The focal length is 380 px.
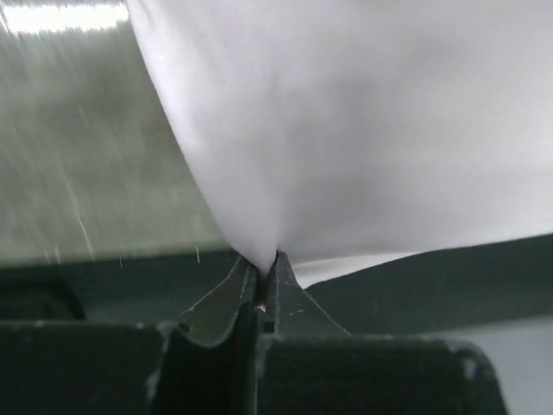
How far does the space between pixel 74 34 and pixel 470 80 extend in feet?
0.50

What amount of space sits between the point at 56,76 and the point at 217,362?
0.459ft

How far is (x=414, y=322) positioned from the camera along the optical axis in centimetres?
28.5

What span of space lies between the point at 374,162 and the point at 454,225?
0.199 feet

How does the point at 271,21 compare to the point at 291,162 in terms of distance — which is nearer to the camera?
the point at 271,21

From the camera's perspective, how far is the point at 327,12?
134 mm

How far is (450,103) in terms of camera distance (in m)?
0.16

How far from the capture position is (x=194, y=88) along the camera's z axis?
0.14 m

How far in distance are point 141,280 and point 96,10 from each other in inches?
5.65

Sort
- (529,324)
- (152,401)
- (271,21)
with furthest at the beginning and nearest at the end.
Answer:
1. (529,324)
2. (271,21)
3. (152,401)

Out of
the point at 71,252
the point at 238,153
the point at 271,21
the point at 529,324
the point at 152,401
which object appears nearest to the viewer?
the point at 152,401

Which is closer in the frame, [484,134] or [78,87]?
[78,87]

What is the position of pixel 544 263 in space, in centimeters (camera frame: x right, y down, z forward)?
(18.5, 3.9, 25.6)

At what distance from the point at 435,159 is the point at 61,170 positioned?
16.9 centimetres

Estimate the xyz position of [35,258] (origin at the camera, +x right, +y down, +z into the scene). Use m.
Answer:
(-0.126, 0.027, 0.201)

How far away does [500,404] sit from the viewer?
30mm

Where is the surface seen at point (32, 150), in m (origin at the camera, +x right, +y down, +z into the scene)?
(-0.102, -0.024, 0.161)

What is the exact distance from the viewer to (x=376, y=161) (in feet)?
0.57

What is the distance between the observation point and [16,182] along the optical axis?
6.69 inches

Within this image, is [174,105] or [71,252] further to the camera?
[71,252]

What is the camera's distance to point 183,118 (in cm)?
15.1

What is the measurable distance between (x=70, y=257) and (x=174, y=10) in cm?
14.1

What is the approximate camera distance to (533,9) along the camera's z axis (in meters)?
0.14
